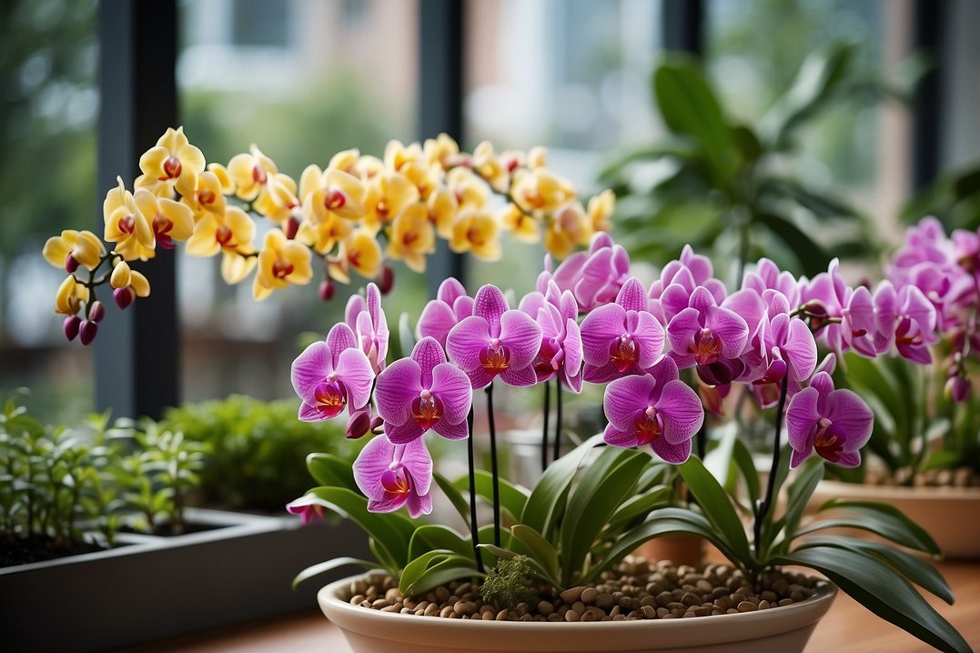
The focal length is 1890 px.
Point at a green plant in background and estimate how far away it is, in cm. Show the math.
Location: (740, 171)
Edge pixels: (618, 206), (890, 89)
Size in pixels = √((890 - 618)² + (206 - 89)²) = 296 px
Real size ≈ 44.5 cm
Distance = focal length × real size / size in pixels = 1890 × 44.5 / 296 = 284.1 cm
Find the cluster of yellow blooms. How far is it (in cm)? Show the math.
Location: (316, 216)
Edge pixels: (46, 243), (611, 195)
Size in pixels = √((611 - 46)² + (243 - 195)²) = 567 px
Real size ≈ 49.6 cm
Distance = focal length × real size / size in pixels = 1890 × 49.6 / 567 = 165.3 cm
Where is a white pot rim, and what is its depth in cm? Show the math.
Location: (574, 631)
Edge pixels: (340, 627), (830, 605)
Size in pixels = √((830 - 340)² + (627 - 605)²) = 490 px
Real size ≈ 37.3 cm
Distance = focal length × real size / size in pixels = 1890 × 37.3 / 490 = 143.9 cm
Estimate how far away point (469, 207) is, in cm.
177.8
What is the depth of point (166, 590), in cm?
171.5
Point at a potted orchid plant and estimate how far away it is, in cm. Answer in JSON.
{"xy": [587, 487], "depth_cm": 154.3}
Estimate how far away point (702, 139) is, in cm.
281.7
